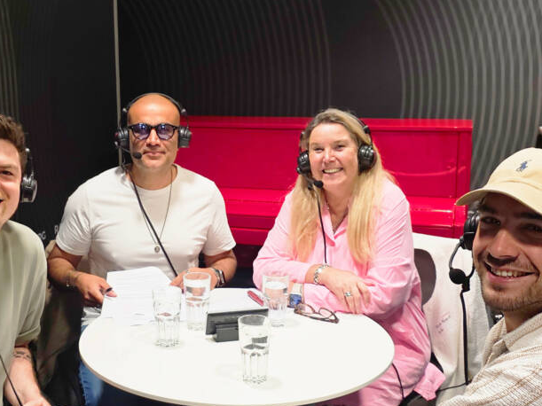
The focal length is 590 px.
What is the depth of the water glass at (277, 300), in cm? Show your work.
Opposite edges: (275, 275), (274, 326)
Real size ≈ 13.1 cm
Apparent size = √((275 − 274)² + (326 − 275)²) = 51 px
Depth = focal length × real size ÷ apparent size = 590 × 13.1 ÷ 51 = 151.5 cm
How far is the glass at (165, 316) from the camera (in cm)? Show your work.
Opposite edges: (167, 285), (167, 347)
Real size ≈ 14.7 cm
Apparent size = 347 − 285 = 62 px
Depth = focal length × real size ÷ apparent size = 590 × 14.7 ÷ 62 = 139.9 cm
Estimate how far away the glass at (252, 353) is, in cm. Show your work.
Opposite edges: (254, 314), (254, 384)
Real size ≈ 14.4 cm
Apparent size = 384 − 314 = 70 px
Depth = focal length × real size ÷ apparent size = 590 × 14.4 ÷ 70 = 121.4 cm
